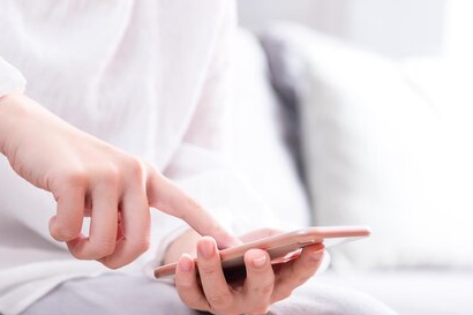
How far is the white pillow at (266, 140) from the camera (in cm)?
161.5
